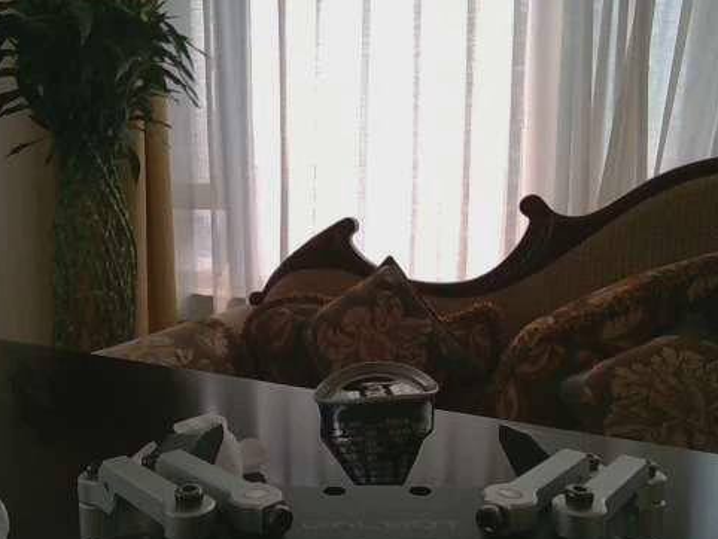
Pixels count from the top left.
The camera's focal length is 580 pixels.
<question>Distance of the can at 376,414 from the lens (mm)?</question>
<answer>The camera sees the can at 376,414 at a depth of 229 mm.</answer>
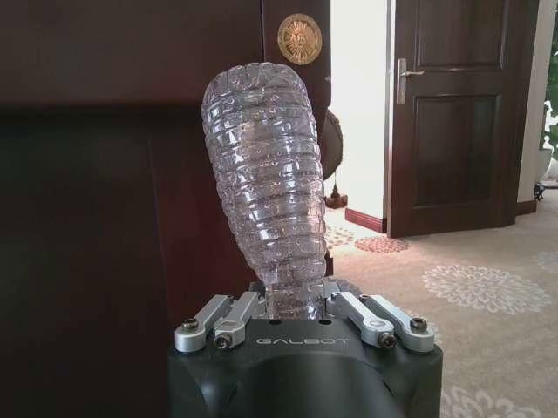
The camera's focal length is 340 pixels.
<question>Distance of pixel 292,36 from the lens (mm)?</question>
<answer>The camera sees pixel 292,36 at a depth of 307 mm.</answer>
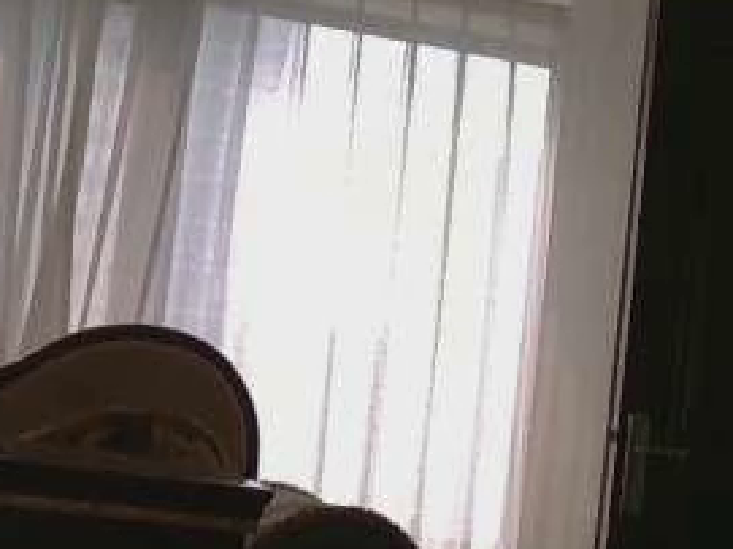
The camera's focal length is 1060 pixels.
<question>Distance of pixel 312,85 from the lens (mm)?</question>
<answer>The camera sees pixel 312,85 at a depth of 3424 mm.</answer>
